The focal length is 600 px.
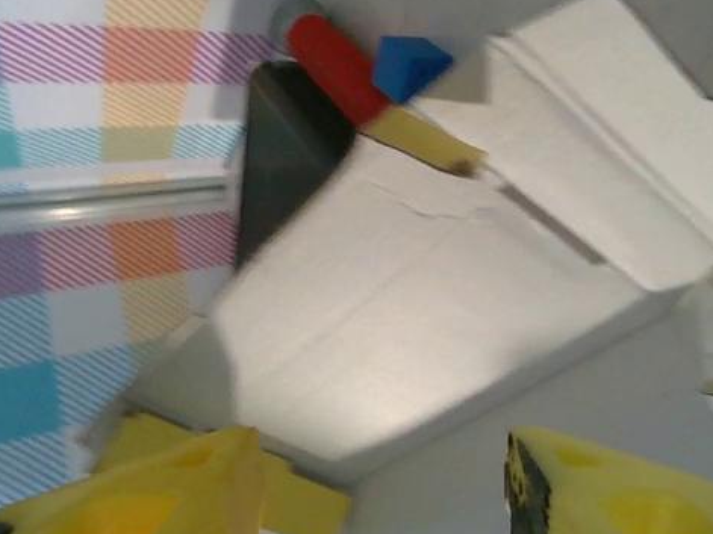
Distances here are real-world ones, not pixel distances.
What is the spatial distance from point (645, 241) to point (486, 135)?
7.1 cm

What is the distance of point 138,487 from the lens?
0.241 feet

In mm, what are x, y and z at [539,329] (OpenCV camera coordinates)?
(71, 24, 229)

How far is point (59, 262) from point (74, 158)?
0.150m

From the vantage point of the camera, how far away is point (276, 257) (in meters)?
0.200

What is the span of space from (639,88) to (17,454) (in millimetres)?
778

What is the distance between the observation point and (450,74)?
0.496 ft

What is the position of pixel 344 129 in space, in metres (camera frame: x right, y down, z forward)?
(-0.008, -0.095, 0.405)

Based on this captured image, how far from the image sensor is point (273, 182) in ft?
1.568

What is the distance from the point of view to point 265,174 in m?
0.490

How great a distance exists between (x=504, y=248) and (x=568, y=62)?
0.234 feet

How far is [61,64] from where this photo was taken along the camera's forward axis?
568mm

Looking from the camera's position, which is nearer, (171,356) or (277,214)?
(171,356)

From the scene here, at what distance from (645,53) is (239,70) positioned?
0.579 m

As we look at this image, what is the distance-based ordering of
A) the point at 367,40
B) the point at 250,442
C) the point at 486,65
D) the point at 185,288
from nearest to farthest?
the point at 250,442, the point at 486,65, the point at 367,40, the point at 185,288

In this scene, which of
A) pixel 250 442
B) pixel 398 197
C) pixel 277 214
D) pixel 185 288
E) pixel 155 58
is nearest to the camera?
pixel 250 442

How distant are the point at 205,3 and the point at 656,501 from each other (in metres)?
0.569

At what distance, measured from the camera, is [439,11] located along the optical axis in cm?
35.9

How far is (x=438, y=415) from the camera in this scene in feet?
0.907

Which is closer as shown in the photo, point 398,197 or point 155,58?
point 398,197

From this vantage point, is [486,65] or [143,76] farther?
[143,76]

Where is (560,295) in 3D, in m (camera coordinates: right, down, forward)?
(0.074, 0.010, 0.214)

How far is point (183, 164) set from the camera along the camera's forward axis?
82.0 cm
